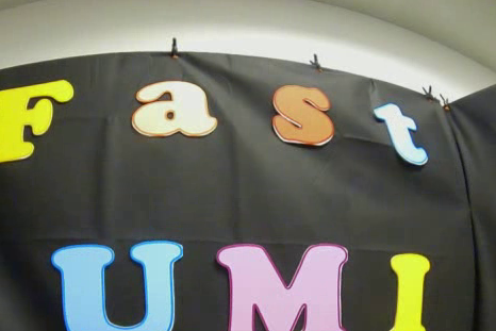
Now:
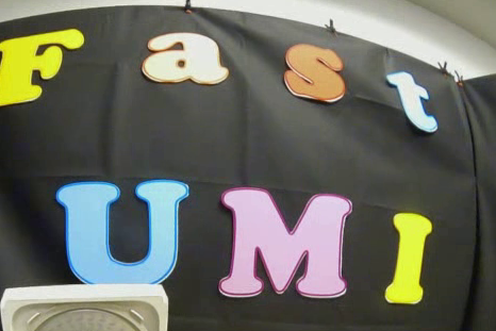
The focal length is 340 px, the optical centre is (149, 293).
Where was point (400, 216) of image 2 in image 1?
[397, 258]
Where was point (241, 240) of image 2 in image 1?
[237, 298]
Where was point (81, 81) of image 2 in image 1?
[72, 136]
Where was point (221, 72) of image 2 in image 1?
[210, 123]
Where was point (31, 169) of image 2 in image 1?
[26, 232]
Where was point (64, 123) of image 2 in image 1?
[57, 182]
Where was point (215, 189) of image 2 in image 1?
[210, 248]
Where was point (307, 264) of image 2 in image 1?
[305, 317]
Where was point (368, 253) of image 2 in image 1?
[367, 300]
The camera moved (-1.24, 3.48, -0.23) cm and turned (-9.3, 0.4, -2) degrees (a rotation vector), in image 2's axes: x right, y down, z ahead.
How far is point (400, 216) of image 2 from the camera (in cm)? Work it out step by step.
Same point in image 1: (397, 258)
Lens distortion: too large to triangulate
Depth by eye ≈ 76.5 cm
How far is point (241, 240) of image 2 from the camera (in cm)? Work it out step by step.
Same point in image 1: (237, 298)
Lens distortion: too large to triangulate
Depth by eye ≈ 81.7 cm
